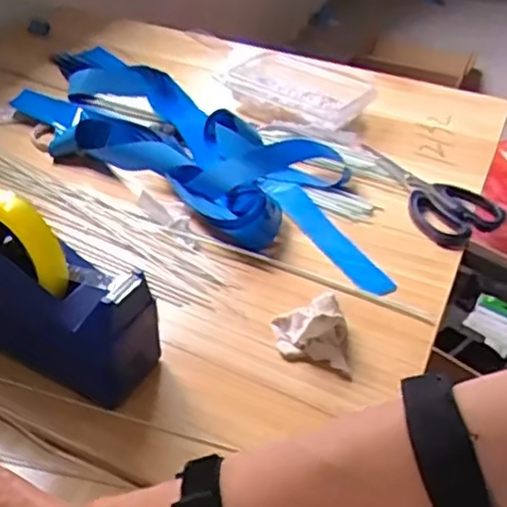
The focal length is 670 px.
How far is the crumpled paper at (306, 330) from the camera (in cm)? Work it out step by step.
Edges: (332, 292), (332, 368)
Real span ≈ 6.4 cm
Span in the image = 368 − 292 = 76 px
Depth = focal length × real span / span in the image = 670 × 6.4 / 76 = 56.4 cm
